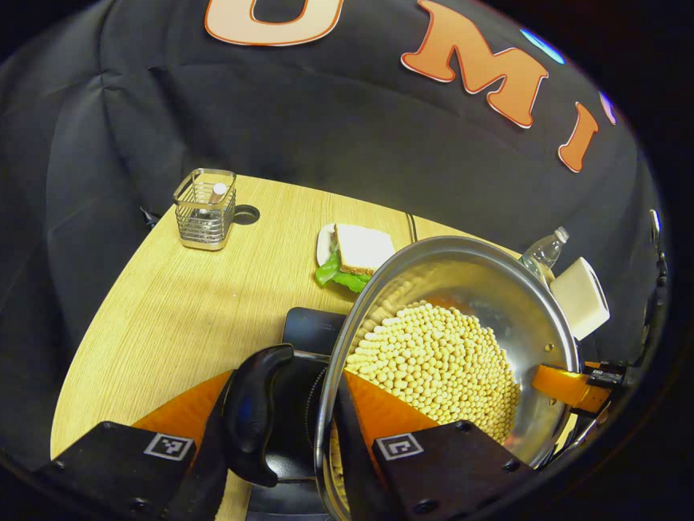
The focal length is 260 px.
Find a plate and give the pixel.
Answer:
(324, 243)

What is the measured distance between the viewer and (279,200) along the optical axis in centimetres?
54.7

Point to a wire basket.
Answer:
[206, 211]

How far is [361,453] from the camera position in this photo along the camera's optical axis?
0.211 ft

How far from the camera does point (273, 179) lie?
611 millimetres

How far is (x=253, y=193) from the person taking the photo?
0.537 m

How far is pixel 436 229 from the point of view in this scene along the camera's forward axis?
0.670 m

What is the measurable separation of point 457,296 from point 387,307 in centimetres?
8.4

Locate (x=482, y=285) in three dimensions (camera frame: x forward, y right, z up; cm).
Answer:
(22.9, 13.8, -2.6)

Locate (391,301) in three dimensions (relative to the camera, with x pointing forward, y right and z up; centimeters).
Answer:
(19.8, 3.6, -3.6)

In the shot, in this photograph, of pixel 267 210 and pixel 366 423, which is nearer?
pixel 366 423

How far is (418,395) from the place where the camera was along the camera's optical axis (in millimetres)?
167

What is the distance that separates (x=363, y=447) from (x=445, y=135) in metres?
0.582

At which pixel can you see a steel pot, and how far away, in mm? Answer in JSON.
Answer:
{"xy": [450, 251], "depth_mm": 198}

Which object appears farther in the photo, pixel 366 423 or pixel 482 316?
pixel 482 316

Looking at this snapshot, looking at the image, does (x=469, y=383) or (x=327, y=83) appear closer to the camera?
(x=469, y=383)

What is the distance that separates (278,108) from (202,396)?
568 mm

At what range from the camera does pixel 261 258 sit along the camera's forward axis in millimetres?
408

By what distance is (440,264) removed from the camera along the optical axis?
20.5 cm

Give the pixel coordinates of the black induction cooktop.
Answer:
(309, 330)

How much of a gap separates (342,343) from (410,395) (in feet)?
0.325
